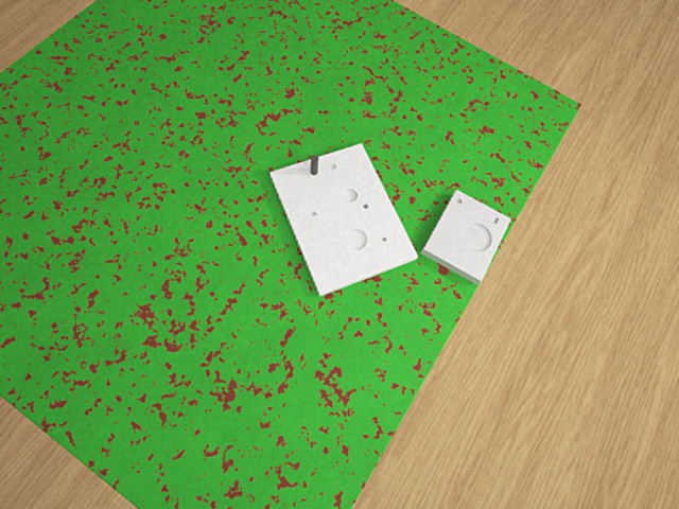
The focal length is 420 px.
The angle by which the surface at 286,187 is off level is 0°.
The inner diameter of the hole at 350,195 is 2.0 centimeters.
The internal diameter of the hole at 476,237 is 4.0 centimeters.
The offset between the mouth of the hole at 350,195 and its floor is 0.5 centimeters.
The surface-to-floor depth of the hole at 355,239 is 0.4 centimeters.
